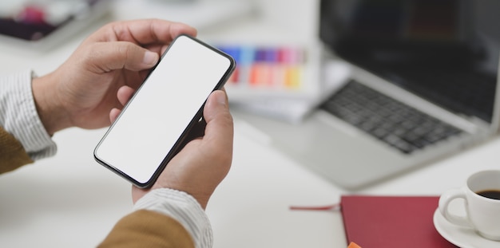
depth of the smartphone at pixel column 164, row 110

808 mm

depth of the spot at pixel column 84, row 53

849 mm

depth of the spot at pixel column 374, row 178

873 mm

depth of the spot at pixel column 402, row 108

975 mm

depth of the spot at pixel column 143, row 168

783 mm

distance from the smartphone at pixel column 164, row 110 to the spot at pixel column 84, row 53?

103 mm

Length of the straight line joining the spot at pixel column 374, row 178 and the spot at pixel column 143, row 168?

227 mm

